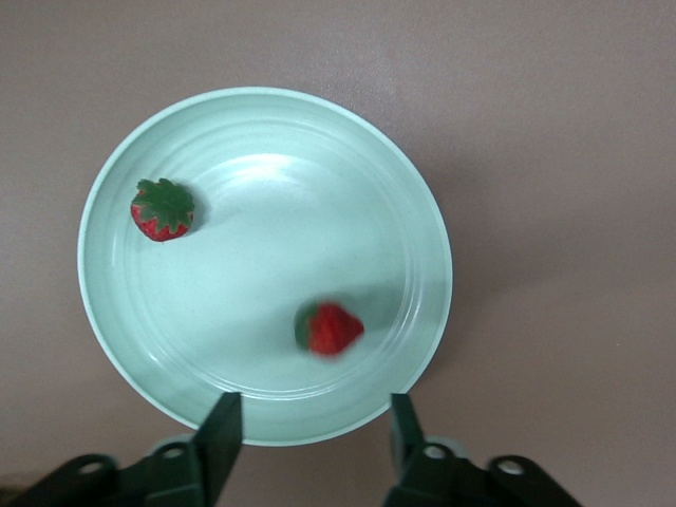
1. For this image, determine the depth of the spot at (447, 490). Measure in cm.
9.6 centimetres
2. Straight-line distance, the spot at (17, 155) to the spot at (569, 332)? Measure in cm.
33.8 centimetres
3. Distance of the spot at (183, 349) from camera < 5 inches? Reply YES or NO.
NO
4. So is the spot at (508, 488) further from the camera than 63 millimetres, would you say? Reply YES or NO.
YES
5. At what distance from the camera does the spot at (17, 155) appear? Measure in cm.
22.8 centimetres
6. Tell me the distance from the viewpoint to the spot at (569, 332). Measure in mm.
248 millimetres
